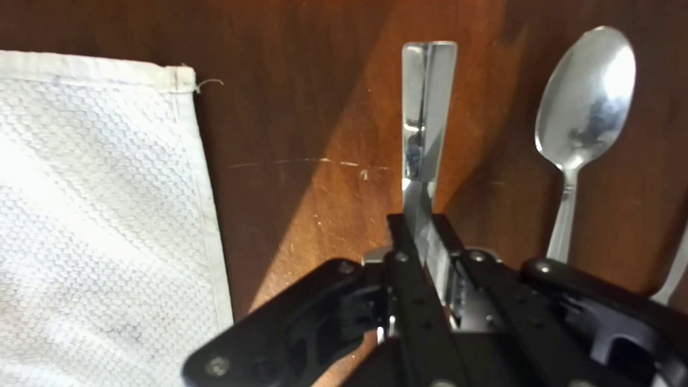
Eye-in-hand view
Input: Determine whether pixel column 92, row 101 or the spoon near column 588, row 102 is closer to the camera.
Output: spoon near column 588, row 102
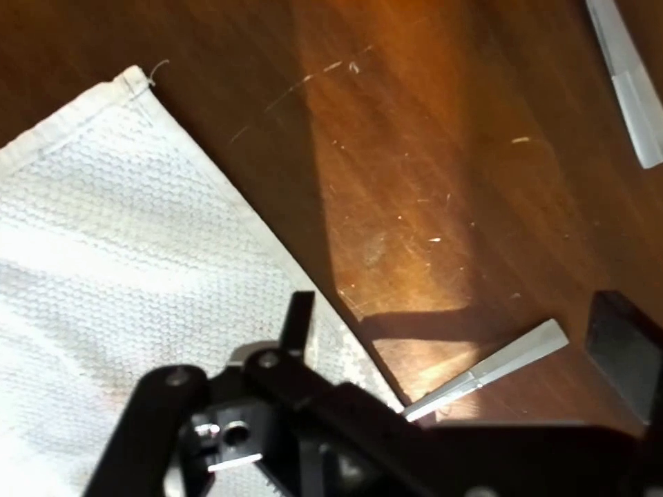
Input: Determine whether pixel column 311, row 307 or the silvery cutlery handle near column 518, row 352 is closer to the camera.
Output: pixel column 311, row 307
